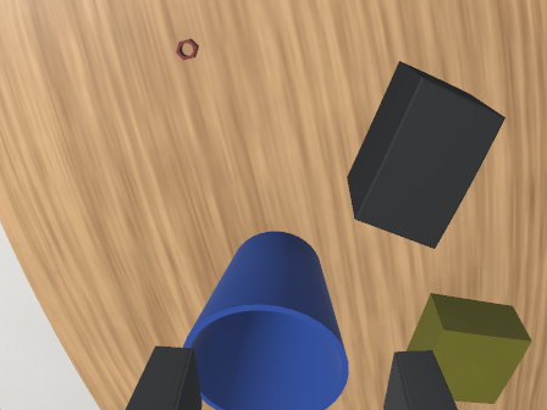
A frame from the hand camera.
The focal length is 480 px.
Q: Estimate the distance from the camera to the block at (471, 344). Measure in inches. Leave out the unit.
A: 9.9
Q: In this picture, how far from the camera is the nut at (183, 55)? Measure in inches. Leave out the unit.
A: 9.1
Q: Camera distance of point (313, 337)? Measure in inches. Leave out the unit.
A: 9.9
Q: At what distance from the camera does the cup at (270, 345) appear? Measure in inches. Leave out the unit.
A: 10.3
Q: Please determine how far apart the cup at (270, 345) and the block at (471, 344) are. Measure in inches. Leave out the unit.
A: 4.6
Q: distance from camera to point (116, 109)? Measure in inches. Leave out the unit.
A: 9.8
